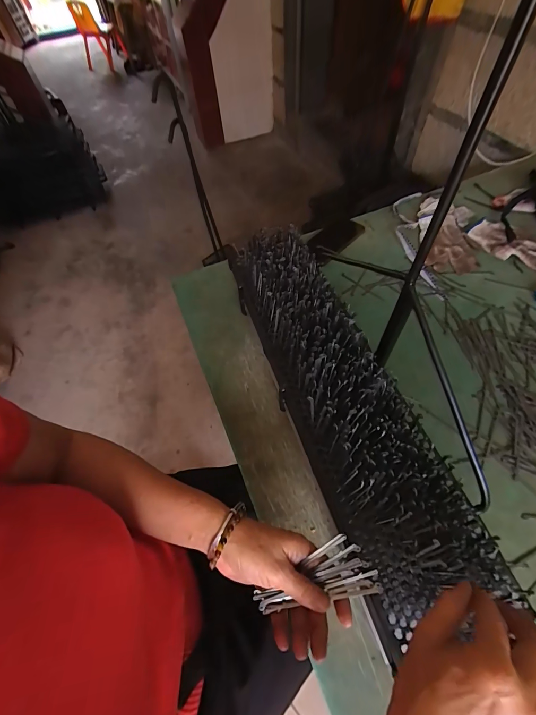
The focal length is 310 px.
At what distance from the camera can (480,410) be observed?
48.5 cm

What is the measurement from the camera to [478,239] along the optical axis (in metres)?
0.68

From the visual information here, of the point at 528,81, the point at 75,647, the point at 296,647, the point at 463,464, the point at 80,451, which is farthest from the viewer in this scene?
the point at 528,81

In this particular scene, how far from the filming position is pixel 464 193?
2.605 feet

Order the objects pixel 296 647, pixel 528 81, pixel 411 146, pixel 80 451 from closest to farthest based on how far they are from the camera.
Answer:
1. pixel 296 647
2. pixel 80 451
3. pixel 528 81
4. pixel 411 146

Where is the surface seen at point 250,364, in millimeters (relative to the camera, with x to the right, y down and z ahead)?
(-32, 12, 550)

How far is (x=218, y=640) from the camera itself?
1.152 feet

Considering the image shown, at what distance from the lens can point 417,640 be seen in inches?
8.67

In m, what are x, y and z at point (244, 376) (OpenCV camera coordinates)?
(-0.040, 0.034, 0.538)

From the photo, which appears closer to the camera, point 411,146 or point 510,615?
point 510,615

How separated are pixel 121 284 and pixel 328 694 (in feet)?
5.89

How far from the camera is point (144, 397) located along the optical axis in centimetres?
123.9

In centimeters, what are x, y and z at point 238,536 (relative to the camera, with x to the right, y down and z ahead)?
(-2.8, 16.8, 28.9)

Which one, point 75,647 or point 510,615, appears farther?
point 510,615

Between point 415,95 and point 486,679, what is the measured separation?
151.2 centimetres

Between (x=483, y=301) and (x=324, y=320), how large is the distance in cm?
37.9

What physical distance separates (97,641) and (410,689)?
210 mm

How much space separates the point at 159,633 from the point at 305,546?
0.14 m

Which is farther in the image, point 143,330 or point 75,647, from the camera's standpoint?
point 143,330

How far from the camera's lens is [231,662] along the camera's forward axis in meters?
0.35

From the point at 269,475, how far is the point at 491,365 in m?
0.41

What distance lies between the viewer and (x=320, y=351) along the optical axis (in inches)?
15.86

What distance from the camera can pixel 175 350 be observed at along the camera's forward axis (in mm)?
1382
